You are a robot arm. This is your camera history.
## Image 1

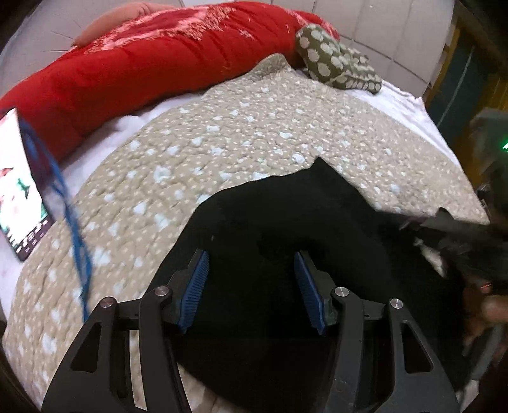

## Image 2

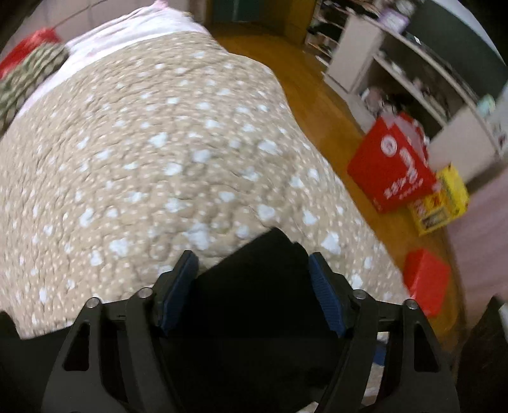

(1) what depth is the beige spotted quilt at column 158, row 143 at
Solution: Approx. 15 centimetres.
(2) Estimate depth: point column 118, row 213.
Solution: Approx. 12 centimetres.
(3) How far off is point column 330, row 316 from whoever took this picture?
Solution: Approx. 7 centimetres.
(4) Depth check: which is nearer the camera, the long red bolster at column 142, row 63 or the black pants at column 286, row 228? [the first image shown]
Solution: The black pants.
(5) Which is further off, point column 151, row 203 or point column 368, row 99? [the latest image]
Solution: Point column 368, row 99.
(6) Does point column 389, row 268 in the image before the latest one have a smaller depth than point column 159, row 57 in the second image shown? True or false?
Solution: True.
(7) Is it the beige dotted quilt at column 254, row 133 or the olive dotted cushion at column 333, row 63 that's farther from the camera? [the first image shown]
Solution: The olive dotted cushion.
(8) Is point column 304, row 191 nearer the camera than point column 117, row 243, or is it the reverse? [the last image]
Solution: Point column 117, row 243.
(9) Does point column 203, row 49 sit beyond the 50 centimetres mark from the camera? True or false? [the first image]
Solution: False.
